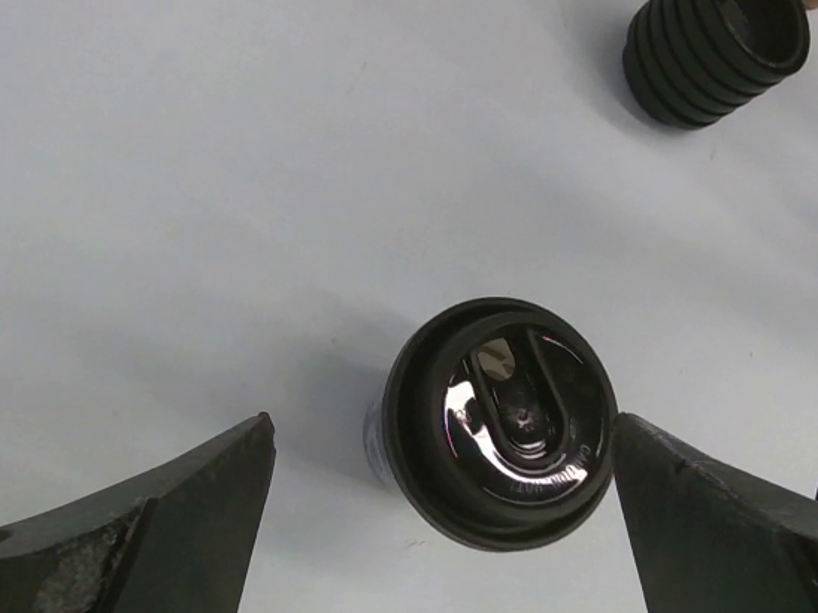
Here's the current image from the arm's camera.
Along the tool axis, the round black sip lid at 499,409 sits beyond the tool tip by 0.03 metres.
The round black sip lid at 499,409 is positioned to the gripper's right.
